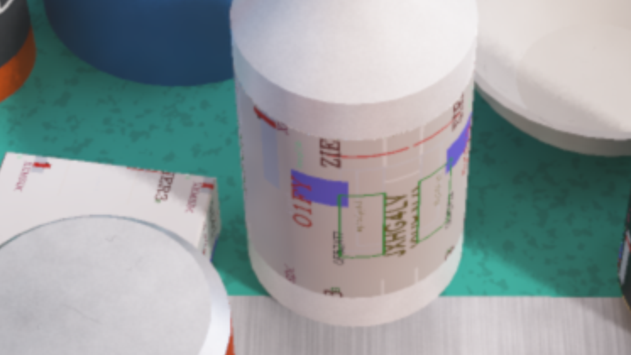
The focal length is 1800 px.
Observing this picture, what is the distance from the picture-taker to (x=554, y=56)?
0.629 meters

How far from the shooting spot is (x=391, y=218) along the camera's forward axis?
0.521m

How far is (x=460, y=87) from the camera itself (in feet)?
1.644

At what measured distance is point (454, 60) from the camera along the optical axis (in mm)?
490

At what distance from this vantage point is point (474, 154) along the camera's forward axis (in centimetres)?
60.5

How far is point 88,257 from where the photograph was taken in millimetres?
424

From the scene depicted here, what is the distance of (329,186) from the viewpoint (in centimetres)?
50.9

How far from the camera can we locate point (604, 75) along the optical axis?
62.3 centimetres

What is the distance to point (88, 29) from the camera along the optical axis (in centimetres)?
62.1
